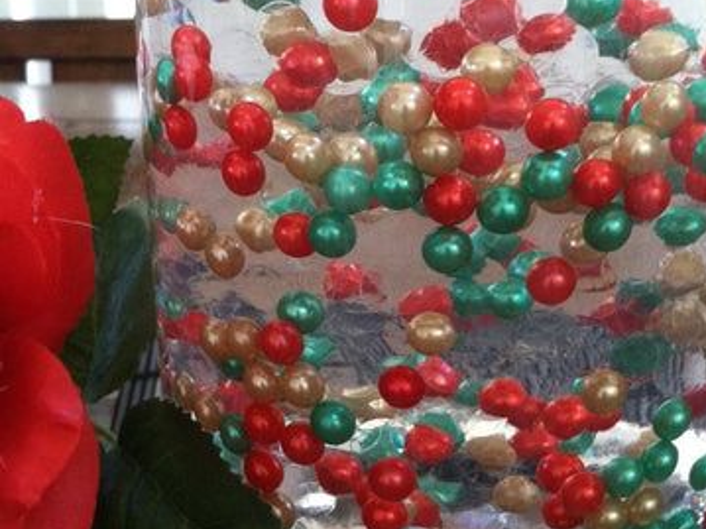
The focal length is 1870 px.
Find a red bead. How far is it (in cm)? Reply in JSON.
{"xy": [553, 124], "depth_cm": 32.4}
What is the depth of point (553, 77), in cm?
32.8
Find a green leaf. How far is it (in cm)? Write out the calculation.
Position in the image: (101, 170)
Edge pixels: (99, 136), (103, 221)
Apparent size = sqrt((103 - 99)^2 + (221 - 136)^2) = 85 px
Real size: about 1.6 cm
Depth = focal length * real size / apparent size = 1870 * 1.6 / 85 = 35.2 cm
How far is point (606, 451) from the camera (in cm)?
35.5
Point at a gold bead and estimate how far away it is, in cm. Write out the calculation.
Position in the image: (657, 54)
Edge pixels: (628, 63), (687, 46)
Apparent size = sqrt((687 - 628)^2 + (63 - 46)^2) = 61 px
Real size: about 1.1 cm
Depth = focal length * real size / apparent size = 1870 * 1.1 / 61 = 33.7 cm
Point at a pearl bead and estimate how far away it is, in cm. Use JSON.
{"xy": [286, 30], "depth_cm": 33.0}
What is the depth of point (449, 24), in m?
0.33
